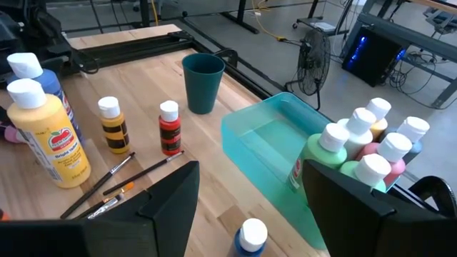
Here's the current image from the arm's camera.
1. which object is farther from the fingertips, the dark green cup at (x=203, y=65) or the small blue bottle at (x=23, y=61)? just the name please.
the dark green cup
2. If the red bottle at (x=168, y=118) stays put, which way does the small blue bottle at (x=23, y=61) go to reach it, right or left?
right
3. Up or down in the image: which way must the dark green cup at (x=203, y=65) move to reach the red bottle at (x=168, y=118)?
down
